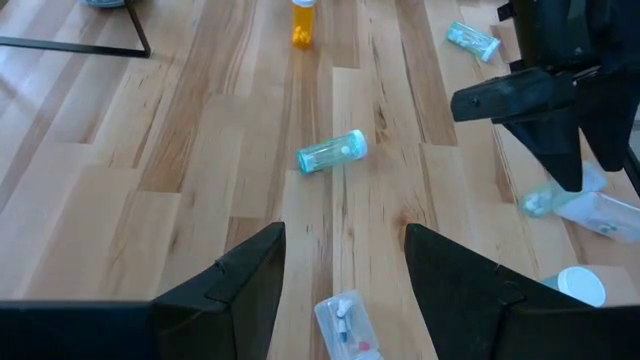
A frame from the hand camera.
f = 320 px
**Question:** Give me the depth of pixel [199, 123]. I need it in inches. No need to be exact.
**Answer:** Around 13in.

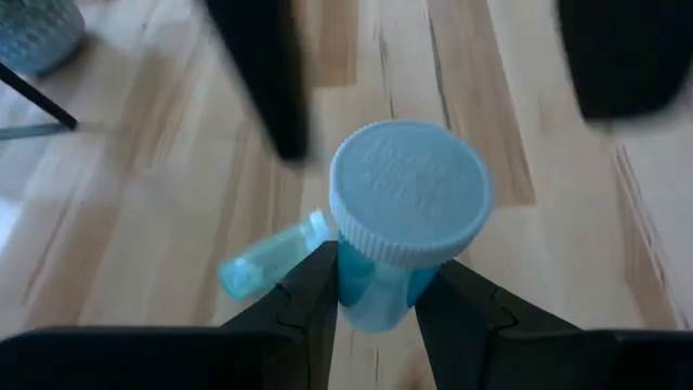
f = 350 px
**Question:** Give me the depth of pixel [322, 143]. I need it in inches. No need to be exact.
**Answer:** Around 9in.

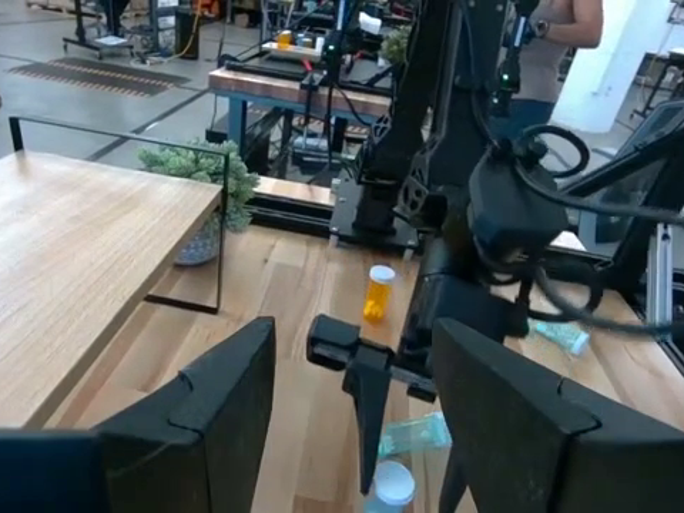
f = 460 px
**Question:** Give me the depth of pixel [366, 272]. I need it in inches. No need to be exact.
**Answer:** Around 24in.

